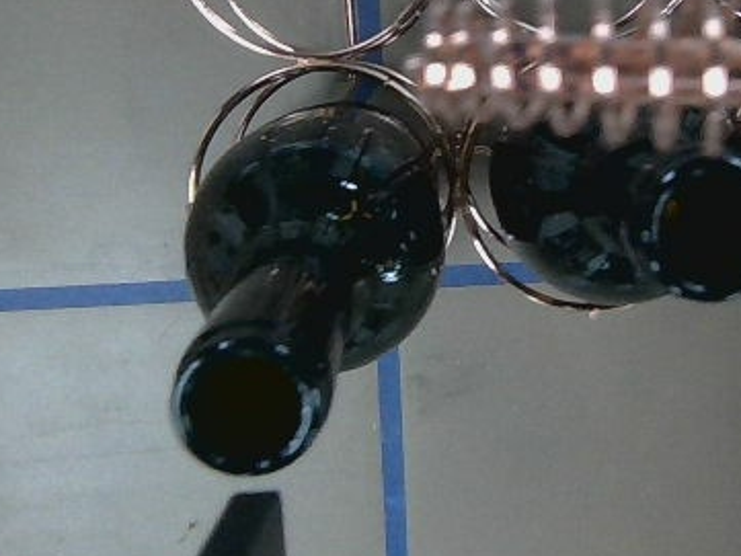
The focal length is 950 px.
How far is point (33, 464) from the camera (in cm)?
42.4
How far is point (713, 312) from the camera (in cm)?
43.1
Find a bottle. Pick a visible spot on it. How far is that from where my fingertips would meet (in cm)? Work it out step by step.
Where the fingertips would meet: pixel (569, 506), depth ≈ 16.0 cm
Bottle: pixel (317, 236), depth ≈ 22.7 cm
Ahead = object depth - fingertip depth = 22.7 - 16.0 = 6.7 cm
Right of the fingertips ≈ -5.6 cm
Down from the fingertips ≈ -3.9 cm
Total distance = √(ahead² + right² + down²) = √(6.7² + (-5.6)² + (-3.9)²) = 9.6 cm
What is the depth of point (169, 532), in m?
0.431
